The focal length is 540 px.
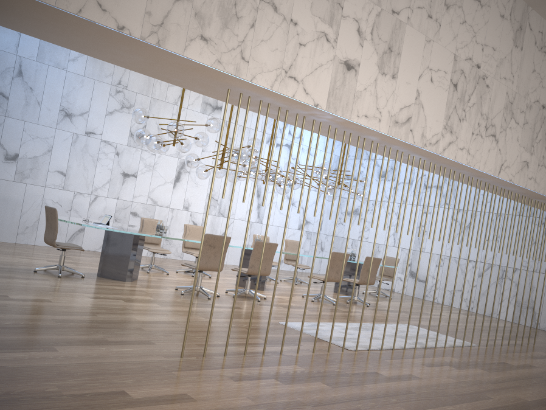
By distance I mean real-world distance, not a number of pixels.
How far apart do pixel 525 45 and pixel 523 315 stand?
7019 millimetres

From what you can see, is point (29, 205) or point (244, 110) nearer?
point (29, 205)

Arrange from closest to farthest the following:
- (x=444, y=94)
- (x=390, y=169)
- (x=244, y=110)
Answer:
1. (x=444, y=94)
2. (x=244, y=110)
3. (x=390, y=169)

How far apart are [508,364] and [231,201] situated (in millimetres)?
4720

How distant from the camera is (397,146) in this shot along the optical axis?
6549 millimetres

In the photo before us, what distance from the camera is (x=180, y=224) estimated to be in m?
13.5

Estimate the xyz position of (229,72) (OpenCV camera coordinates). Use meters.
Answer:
(-0.37, -1.12, 4.55)

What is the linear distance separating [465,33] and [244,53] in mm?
3482

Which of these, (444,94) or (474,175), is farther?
(474,175)

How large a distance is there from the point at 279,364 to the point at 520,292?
30.5 ft

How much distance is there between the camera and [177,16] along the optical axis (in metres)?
4.19

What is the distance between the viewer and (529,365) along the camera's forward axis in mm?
7405

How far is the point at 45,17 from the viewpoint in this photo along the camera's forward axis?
3894mm

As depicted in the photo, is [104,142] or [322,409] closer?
[322,409]

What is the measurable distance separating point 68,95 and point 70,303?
6.64m

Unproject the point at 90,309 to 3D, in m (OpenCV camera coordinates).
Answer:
(-2.06, 1.19, 6.11)

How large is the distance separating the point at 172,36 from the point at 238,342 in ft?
10.6

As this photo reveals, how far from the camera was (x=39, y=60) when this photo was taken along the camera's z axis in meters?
11.1

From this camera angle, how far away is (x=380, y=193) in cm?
1604

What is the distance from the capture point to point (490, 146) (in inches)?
290

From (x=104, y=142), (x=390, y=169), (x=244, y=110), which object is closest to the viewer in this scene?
(x=104, y=142)

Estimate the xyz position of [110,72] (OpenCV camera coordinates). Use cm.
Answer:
(-363, -297, 1207)

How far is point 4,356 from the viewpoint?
13.2 feet
